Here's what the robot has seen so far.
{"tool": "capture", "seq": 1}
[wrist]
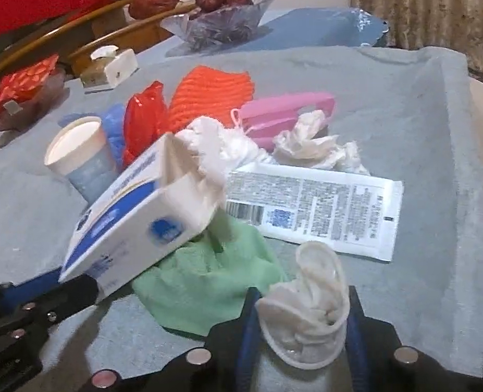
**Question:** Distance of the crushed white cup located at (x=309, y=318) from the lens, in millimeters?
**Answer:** 105 mm

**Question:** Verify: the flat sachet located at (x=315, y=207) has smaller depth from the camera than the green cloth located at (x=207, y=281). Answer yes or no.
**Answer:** no

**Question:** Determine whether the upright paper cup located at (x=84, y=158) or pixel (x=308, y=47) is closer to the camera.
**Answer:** the upright paper cup located at (x=84, y=158)

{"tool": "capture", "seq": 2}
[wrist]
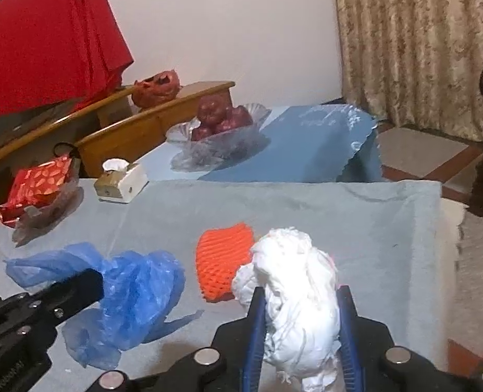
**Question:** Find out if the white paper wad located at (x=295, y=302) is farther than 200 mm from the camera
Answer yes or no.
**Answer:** no

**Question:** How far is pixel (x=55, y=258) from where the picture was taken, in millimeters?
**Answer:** 147 mm

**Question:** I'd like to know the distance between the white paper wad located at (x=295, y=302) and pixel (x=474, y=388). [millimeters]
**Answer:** 64 mm

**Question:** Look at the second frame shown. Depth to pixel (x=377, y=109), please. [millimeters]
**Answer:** 2241 mm

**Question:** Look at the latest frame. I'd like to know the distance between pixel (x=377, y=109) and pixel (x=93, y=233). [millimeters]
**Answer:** 2241 mm

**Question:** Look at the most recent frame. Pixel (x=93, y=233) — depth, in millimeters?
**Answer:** 597 mm

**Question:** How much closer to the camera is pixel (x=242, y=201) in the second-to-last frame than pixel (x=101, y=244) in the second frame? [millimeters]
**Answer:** 349 mm

